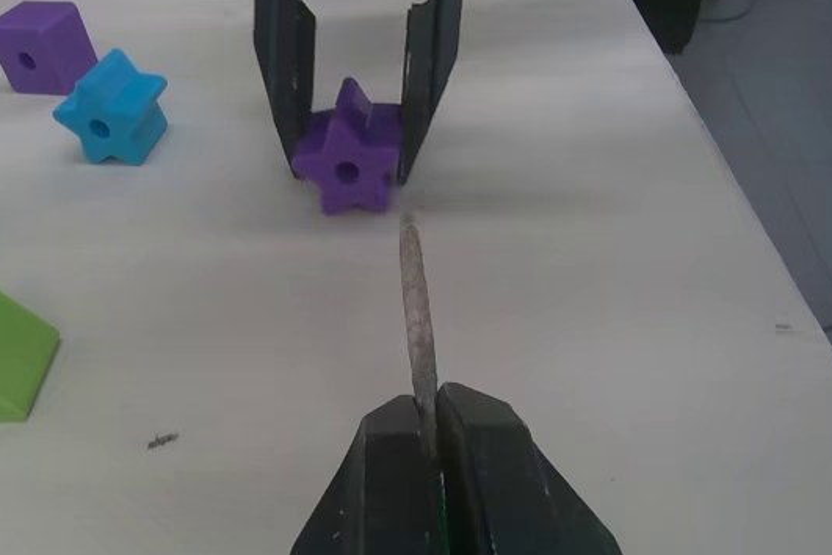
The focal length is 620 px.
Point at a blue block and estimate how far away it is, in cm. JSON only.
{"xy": [115, 113], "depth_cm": 21.7}
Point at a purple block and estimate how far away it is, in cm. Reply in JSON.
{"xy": [41, 46], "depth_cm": 25.4}
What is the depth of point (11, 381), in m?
0.15
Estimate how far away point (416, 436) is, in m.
0.08
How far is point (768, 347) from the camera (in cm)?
15.5
